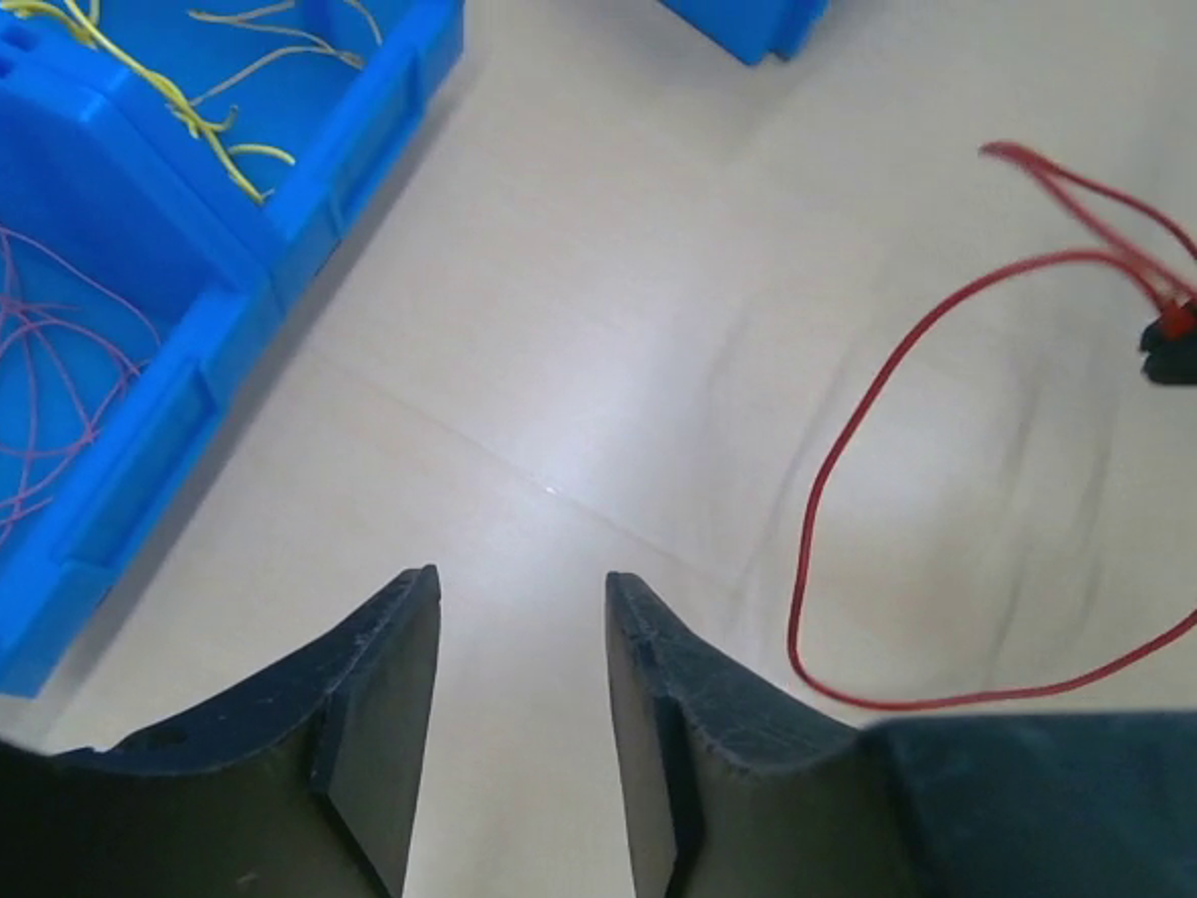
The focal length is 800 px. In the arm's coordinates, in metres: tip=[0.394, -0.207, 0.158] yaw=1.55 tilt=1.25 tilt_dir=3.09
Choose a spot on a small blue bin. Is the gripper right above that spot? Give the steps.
Small blue bin: pixel (346, 120)
Spot straight below the gripper: (497, 688)
Error right in the image ≈ -0.061 m
Error up in the image ≈ 0.195 m
Image right, in the arm's axes = (cos(yaw), sin(yaw)) = (cos(1.55), sin(1.55)) = (0.021, 1.000)
Image up, in the arm's axes = (-sin(yaw), cos(yaw)) = (-1.000, 0.021)
Move = error right × image right + error up × image up = -0.061 × (0.021, 1.000) + 0.195 × (-1.000, 0.021) = (-0.196, -0.057) m
Goal = tip + move = (0.394, -0.207) + (-0.196, -0.057) = (0.198, -0.264) m
Distance to move = √((-0.196)² + (-0.057)²) = 0.204 m
Lined up (within 0.02 m)? 0.204 ≥ 0.02, so no
